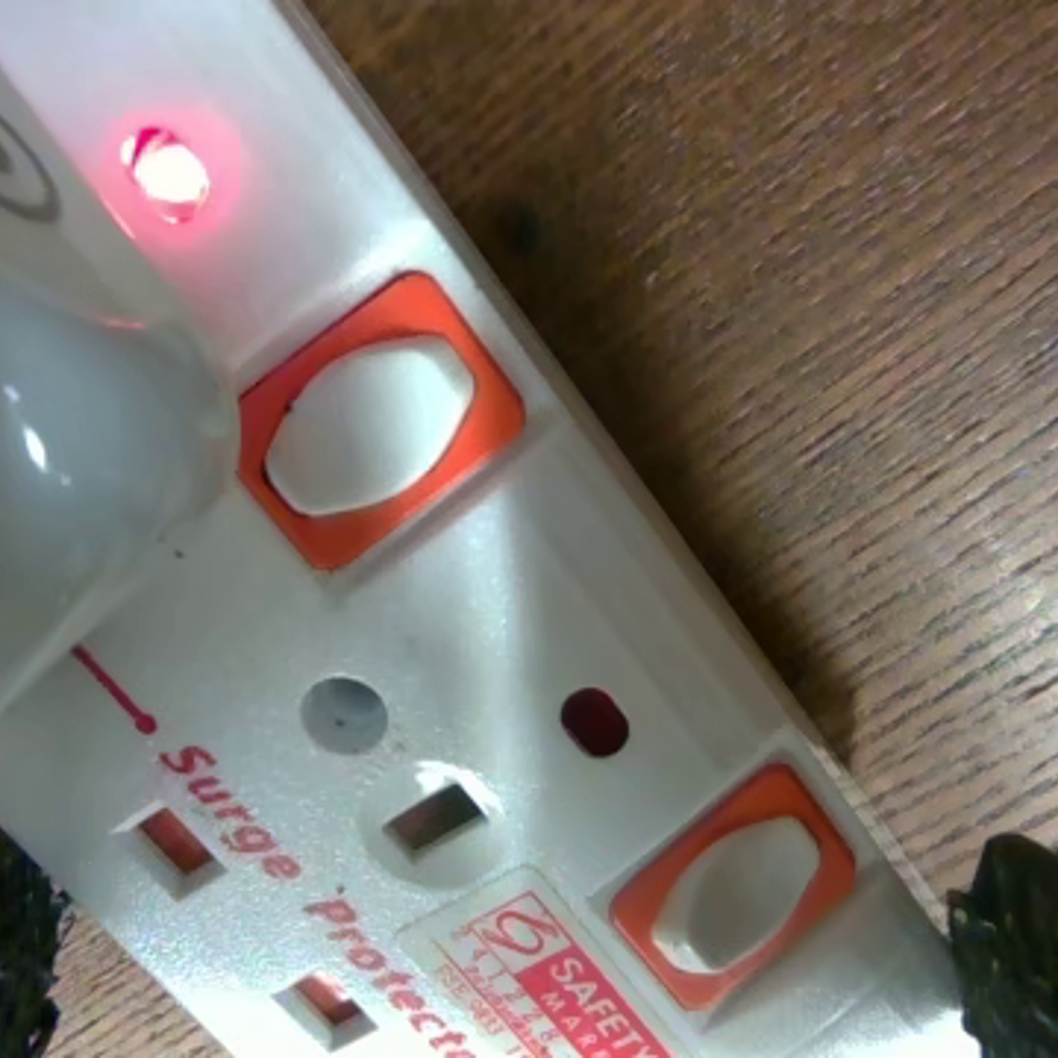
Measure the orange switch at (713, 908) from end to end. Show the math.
True span ≈ 2.2 cm
Endpoints: (647, 965), (824, 814)
Span in pixels = sqrt((824 - 647)^2 + (965 - 814)^2) = 233 px
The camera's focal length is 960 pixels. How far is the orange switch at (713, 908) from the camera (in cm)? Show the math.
Distance = focal length * true span / span in pixels = 960 * 2.2 / 233 = 9.1 cm
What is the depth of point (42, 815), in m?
0.088
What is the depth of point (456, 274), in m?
0.076
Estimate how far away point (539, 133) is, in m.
0.089
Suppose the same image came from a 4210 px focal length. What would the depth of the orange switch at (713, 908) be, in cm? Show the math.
Distance = focal length * true span / span in pixels = 4210 * 2.2 / 233 = 39.8 cm
